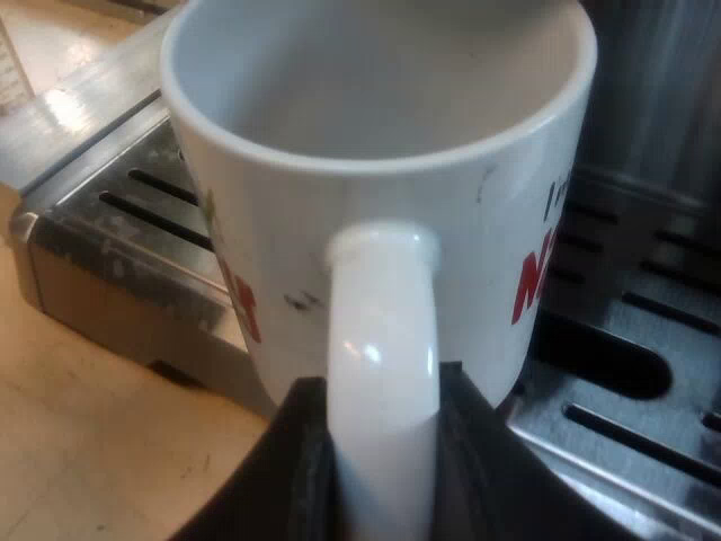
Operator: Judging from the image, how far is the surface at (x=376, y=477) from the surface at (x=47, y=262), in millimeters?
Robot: 197
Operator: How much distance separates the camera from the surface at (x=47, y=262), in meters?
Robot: 0.250
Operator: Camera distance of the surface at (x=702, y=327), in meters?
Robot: 0.210
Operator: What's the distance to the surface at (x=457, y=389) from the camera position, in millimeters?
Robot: 100
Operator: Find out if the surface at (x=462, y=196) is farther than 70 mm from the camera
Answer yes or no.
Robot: Yes.
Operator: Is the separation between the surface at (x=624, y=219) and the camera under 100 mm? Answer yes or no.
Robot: No.
